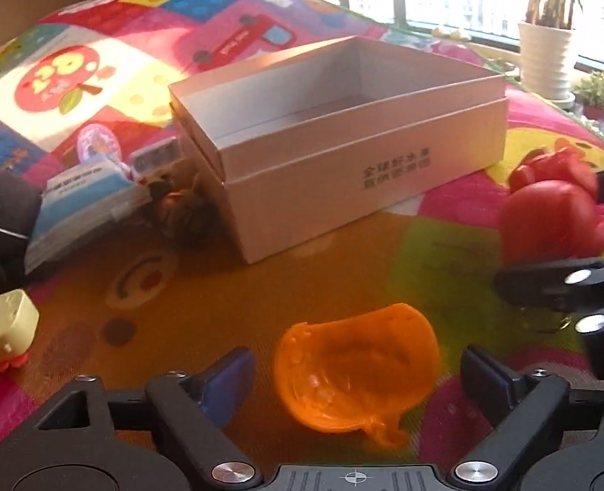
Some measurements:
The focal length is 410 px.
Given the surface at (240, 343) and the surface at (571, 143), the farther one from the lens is the surface at (571, 143).
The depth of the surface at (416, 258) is 21.2 cm.
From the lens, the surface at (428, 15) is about 260.6 cm away.
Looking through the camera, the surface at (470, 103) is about 23.9 cm away.
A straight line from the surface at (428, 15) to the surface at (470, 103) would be 296.9 cm long.
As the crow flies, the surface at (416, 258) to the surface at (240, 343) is 10.1 cm.
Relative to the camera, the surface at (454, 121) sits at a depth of 23.8 cm.
